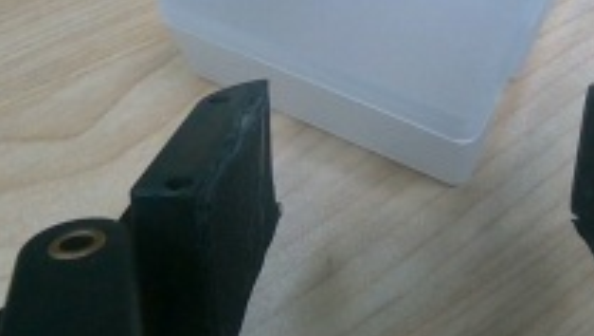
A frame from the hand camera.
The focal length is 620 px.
I need to know which is nearer the camera, the spot at pixel column 558, row 24 or the spot at pixel column 61, row 240. Answer in a sentence.
I'd say the spot at pixel column 61, row 240.
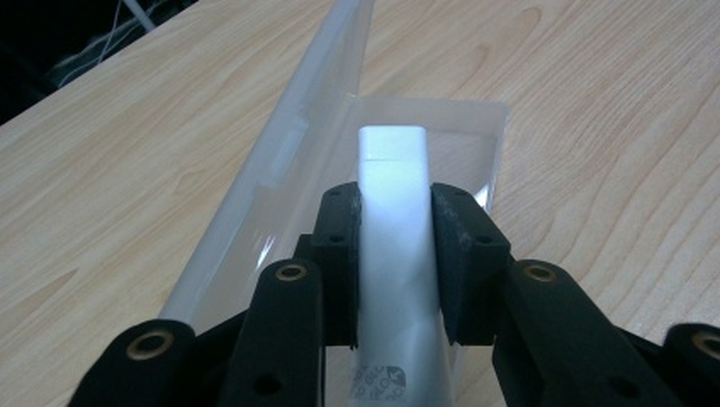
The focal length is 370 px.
I need to know which is nearer the camera, the spot at pixel column 58, row 312 or the spot at pixel column 202, row 351. Answer in a sentence.
I'd say the spot at pixel column 202, row 351.
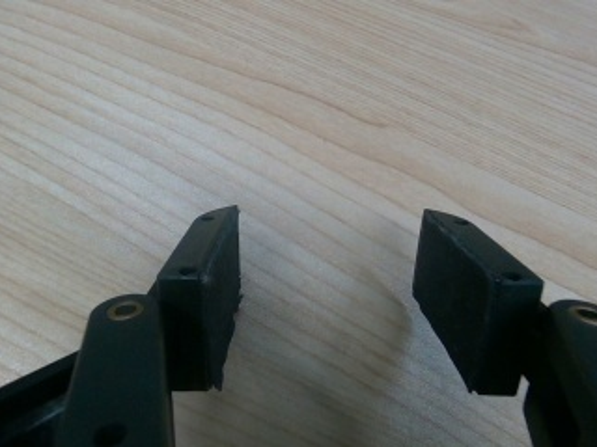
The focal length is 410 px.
I need to know which is nearer the camera, the spot at pixel column 45, row 274 or the spot at pixel column 474, row 142. Answer in a sentence.
I'd say the spot at pixel column 45, row 274.
